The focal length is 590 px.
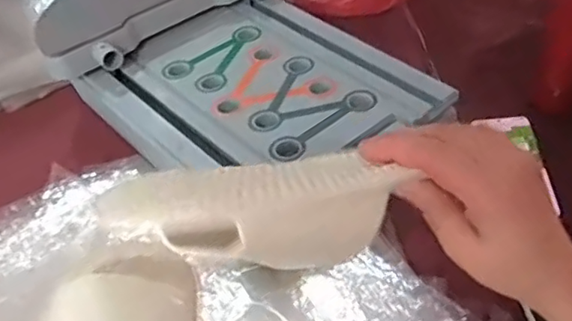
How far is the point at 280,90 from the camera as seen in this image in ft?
2.366

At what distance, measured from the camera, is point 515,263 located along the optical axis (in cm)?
32.3

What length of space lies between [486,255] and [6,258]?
455 mm

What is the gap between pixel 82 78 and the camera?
31.29 inches

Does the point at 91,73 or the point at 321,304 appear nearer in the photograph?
the point at 321,304

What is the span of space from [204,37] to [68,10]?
17.2 cm

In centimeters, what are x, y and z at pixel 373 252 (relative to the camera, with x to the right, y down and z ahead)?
(9.1, 9.4, 59.4)

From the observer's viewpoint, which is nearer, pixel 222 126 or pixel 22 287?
pixel 22 287

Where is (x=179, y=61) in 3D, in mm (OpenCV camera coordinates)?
(-137, -130, 804)

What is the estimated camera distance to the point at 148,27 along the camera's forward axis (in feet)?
2.736

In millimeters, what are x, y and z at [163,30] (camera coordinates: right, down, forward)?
(-165, -179, 844)

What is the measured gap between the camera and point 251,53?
79.0 centimetres

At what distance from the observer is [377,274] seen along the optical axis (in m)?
0.549

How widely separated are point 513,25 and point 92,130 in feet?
2.056

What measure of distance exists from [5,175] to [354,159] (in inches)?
24.71

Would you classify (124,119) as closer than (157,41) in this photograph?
Yes

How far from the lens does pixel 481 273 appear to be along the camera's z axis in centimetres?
33.8

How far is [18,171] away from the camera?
2.684ft

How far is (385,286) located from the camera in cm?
53.3

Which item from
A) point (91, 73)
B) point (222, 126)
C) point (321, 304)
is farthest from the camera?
point (91, 73)

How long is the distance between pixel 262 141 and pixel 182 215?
323mm

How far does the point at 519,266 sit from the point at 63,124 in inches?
27.87

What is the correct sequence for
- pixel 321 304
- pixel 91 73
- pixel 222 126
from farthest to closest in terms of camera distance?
pixel 91 73 → pixel 222 126 → pixel 321 304
